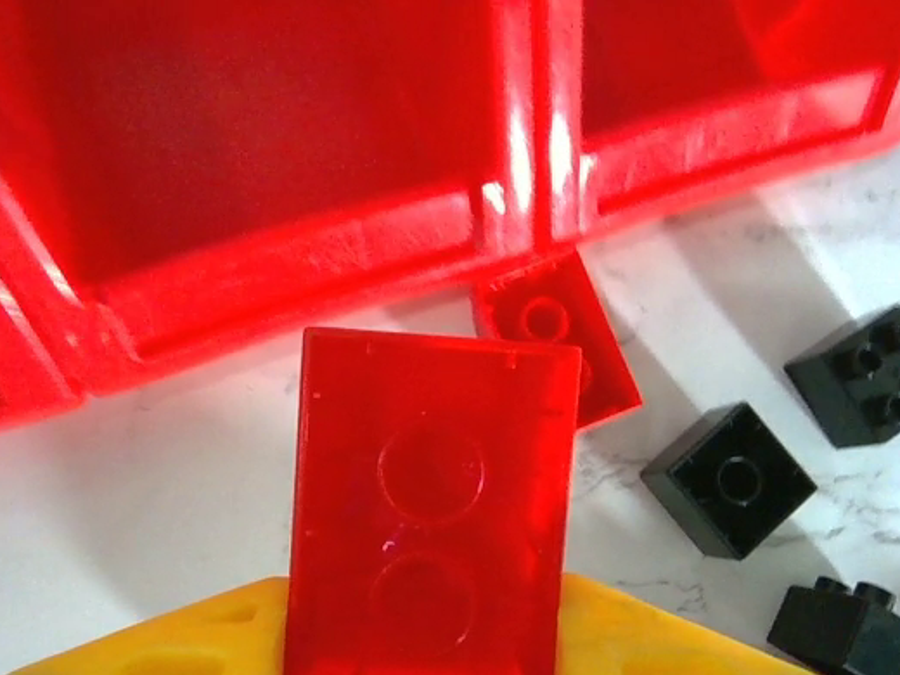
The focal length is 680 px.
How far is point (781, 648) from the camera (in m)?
0.196
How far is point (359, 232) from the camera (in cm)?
16.3
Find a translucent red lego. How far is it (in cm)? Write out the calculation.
Position in the image: (431, 539)
Edges: (293, 530), (563, 553)
Apparent span = sqrt((563 - 293)^2 + (553 - 530)^2) = 271 px
Actual span ≈ 3.2 cm
Distance from the camera = focal length * actual span / apparent span = 680 * 3.2 / 271 = 8.0 cm
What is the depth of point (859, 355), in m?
0.195
